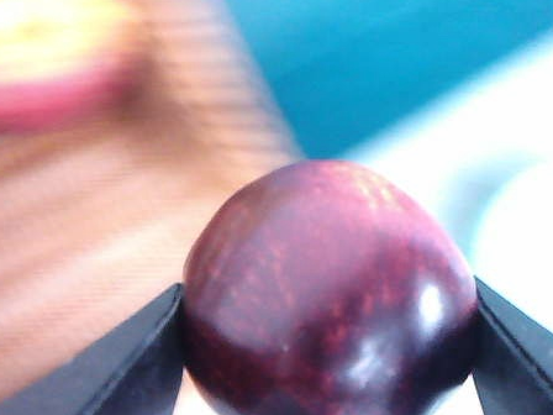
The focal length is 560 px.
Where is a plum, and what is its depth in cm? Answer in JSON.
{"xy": [332, 310], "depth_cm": 10.1}
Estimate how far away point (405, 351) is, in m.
0.101
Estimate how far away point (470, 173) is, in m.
0.336
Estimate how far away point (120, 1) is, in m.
0.236
